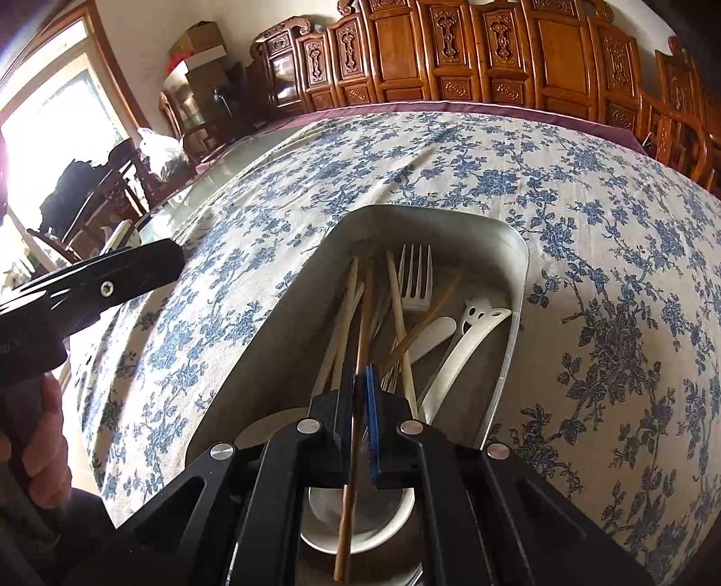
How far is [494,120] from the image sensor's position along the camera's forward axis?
0.378 meters

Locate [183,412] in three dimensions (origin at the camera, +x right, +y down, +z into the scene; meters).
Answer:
(-0.146, 0.090, 0.185)

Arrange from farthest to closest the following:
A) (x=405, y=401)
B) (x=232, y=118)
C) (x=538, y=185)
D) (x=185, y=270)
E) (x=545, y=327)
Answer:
(x=232, y=118), (x=185, y=270), (x=538, y=185), (x=545, y=327), (x=405, y=401)

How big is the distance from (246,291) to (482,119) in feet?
1.600

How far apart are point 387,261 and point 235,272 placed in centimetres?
17.1

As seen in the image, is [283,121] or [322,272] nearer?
[322,272]

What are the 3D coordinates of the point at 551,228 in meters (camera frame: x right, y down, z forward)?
(0.174, -0.069, 0.199)

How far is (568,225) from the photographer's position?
0.643 feet

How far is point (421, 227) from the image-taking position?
181 millimetres

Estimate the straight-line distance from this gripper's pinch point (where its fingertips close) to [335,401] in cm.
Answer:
3.6

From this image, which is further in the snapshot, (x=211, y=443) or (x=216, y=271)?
(x=216, y=271)

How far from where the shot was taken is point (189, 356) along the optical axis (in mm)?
222

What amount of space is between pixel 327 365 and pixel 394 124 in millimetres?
475

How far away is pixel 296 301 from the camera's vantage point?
16.1cm

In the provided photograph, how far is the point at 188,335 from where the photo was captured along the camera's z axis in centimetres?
23.9

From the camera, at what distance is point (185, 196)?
1.859 ft

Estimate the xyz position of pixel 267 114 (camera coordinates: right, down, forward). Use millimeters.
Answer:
(-581, -1207, 1391)

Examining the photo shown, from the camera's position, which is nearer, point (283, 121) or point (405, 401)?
point (405, 401)

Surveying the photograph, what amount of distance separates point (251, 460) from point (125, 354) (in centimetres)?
30.1

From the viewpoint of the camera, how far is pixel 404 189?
0.935 ft

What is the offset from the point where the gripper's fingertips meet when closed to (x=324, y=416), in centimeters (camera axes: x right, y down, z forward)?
(-1.3, 0.1, -4.1)

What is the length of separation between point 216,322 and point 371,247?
0.525ft

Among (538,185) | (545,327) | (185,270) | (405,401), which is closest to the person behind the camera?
(405,401)

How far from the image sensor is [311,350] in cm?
18.1

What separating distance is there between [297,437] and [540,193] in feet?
1.002

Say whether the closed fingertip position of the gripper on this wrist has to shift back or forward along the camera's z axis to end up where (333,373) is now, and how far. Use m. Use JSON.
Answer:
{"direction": "forward", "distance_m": 0.034}

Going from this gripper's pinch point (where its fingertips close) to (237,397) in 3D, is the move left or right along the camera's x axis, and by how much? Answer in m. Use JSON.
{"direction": "left", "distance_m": 0.066}
